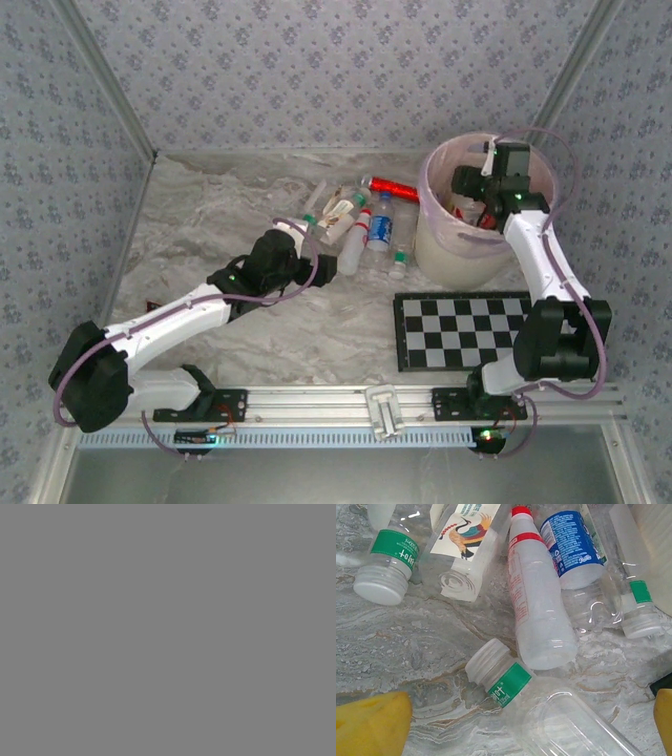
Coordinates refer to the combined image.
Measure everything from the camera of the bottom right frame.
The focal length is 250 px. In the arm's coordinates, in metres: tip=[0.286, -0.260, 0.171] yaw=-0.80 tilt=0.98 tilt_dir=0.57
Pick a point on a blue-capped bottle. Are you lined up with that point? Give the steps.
Blue-capped bottle: pixel (566, 543)
Going straight down, the gripper lands at: (482, 730)
Gap right in the picture ~ 0.069 m
Gap up in the picture ~ 0.188 m
Picture right, in the arm's axes = (cos(yaw), sin(yaw)) = (cos(-0.80), sin(-0.80)) = (0.697, -0.717)
Picture up, in the arm's axes = (-sin(yaw), cos(yaw)) = (0.717, 0.697)
Move = gap right * picture right + gap up * picture up = 0.069 * (0.697, -0.717) + 0.188 * (0.717, 0.697) = (0.183, 0.082) m
Target = tip + move = (0.286, -0.260) + (0.183, 0.082) = (0.469, -0.178) m
Distance to move = sqrt(0.183**2 + 0.082**2) = 0.201 m
Lined up (within 0.02 m)? 0.201 >= 0.02, so no
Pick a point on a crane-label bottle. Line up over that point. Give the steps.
Crane-label bottle: pixel (470, 533)
Going straight down, the gripper lands at: (482, 730)
Gap right in the picture ~ -0.034 m
Gap up in the picture ~ 0.164 m
Picture right, in the arm's axes = (cos(yaw), sin(yaw)) = (cos(-0.80), sin(-0.80)) = (0.697, -0.717)
Picture up, in the arm's axes = (-sin(yaw), cos(yaw)) = (0.717, 0.697)
Move = gap right * picture right + gap up * picture up = -0.034 * (0.697, -0.717) + 0.164 * (0.717, 0.697) = (0.094, 0.139) m
Target = tip + move = (0.286, -0.260) + (0.094, 0.139) = (0.380, -0.121) m
Distance to move = sqrt(0.094**2 + 0.139**2) = 0.168 m
Lined up to begin with (within 0.02 m)? 0.168 >= 0.02, so no
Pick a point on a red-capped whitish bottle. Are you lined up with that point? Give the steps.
Red-capped whitish bottle: pixel (534, 617)
Going straight down, the gripper lands at: (482, 730)
Gap right in the picture ~ 0.033 m
Gap up in the picture ~ 0.092 m
Picture right, in the arm's axes = (cos(yaw), sin(yaw)) = (cos(-0.80), sin(-0.80)) = (0.697, -0.717)
Picture up, in the arm's axes = (-sin(yaw), cos(yaw)) = (0.717, 0.697)
Move = gap right * picture right + gap up * picture up = 0.033 * (0.697, -0.717) + 0.092 * (0.717, 0.697) = (0.089, 0.040) m
Target = tip + move = (0.286, -0.260) + (0.089, 0.040) = (0.375, -0.220) m
Distance to move = sqrt(0.089**2 + 0.040**2) = 0.098 m
Lined up (within 0.02 m)? 0.098 >= 0.02, so no
